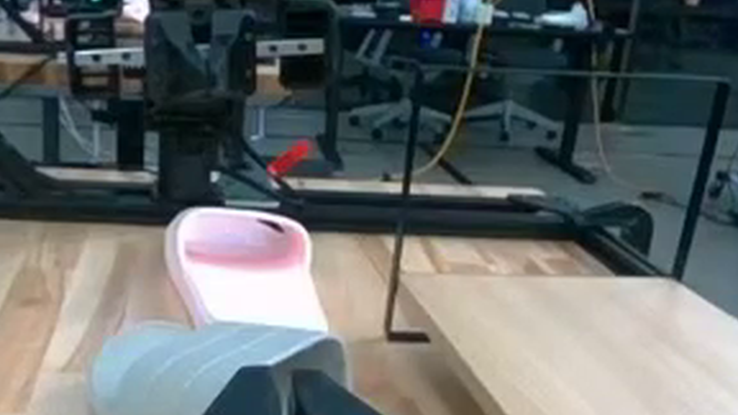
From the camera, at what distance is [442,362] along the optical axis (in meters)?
0.539

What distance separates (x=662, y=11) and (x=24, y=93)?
388.3cm

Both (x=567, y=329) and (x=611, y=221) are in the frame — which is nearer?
(x=567, y=329)

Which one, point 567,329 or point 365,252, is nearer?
point 567,329

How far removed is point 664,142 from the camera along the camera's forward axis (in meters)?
5.331

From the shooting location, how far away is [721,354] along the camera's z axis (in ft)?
1.631

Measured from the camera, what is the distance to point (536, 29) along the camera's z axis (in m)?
4.270

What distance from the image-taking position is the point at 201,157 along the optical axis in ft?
2.418

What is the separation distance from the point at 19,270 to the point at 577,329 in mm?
394

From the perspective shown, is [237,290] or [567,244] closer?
[237,290]

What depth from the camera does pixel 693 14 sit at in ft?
15.725

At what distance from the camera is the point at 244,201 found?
2.557 feet

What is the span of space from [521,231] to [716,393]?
14.53 inches

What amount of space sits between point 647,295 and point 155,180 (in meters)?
0.445

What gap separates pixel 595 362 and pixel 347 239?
33.2 cm

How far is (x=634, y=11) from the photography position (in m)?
4.743

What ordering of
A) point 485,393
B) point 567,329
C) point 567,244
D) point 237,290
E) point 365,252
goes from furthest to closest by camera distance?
point 567,244, point 365,252, point 237,290, point 567,329, point 485,393

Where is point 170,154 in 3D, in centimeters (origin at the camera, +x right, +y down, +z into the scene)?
(-17.8, -4.7, 73.4)

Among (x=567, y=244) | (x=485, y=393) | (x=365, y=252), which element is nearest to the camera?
(x=485, y=393)

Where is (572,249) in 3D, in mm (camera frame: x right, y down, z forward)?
(178, 39, 795)

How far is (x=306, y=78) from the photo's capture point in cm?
60.4

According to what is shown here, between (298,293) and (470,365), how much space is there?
165 millimetres

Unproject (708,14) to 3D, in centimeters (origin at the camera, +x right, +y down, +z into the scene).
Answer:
(173.2, -99.7, 479.3)
